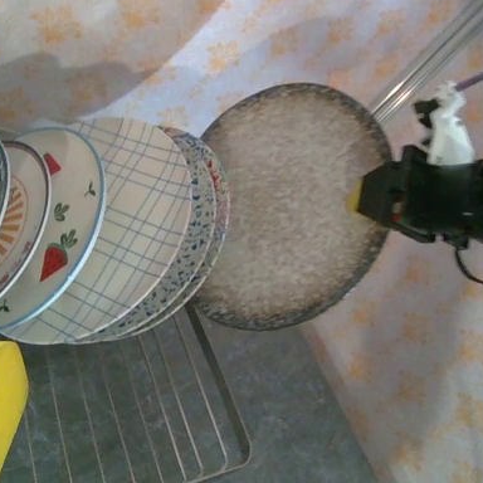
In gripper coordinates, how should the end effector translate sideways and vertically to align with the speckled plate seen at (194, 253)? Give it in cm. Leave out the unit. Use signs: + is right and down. [-6.7, 19.2]
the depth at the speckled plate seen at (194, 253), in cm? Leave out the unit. 46.7
